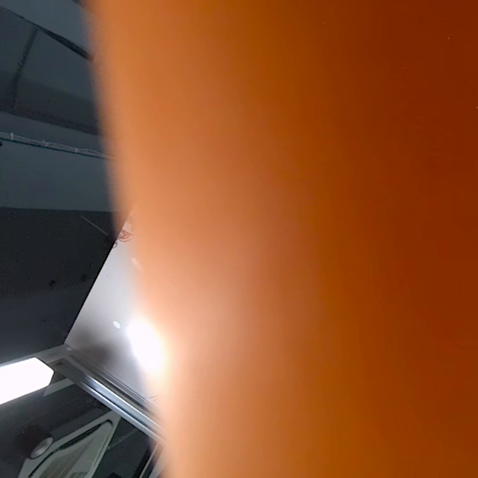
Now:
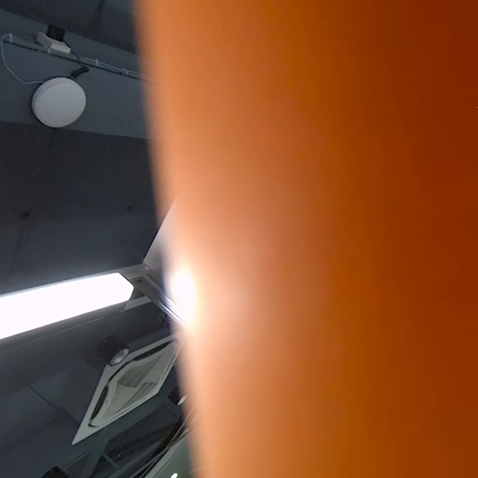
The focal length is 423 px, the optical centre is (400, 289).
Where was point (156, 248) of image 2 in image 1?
[81, 324]
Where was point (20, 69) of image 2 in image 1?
out of view
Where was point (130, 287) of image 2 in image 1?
[50, 372]
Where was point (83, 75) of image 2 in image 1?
out of view
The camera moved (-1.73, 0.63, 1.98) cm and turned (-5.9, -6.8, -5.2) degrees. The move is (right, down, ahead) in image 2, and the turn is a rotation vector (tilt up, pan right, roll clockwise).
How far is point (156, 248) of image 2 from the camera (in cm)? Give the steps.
Match in image 1: (81, 324)
Lens distortion: small
With the camera's turn undone = (81, 324) rotated by (5.9, 6.8, 5.2) degrees = (154, 255)
Shift in y = 255 − 248 = 7 px, too small to triangulate
Estimated depth ≈ 86.3 cm
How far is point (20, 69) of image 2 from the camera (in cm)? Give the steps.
Match in image 1: out of view, so can't triangulate
Estimated depth ≈ 179.2 cm
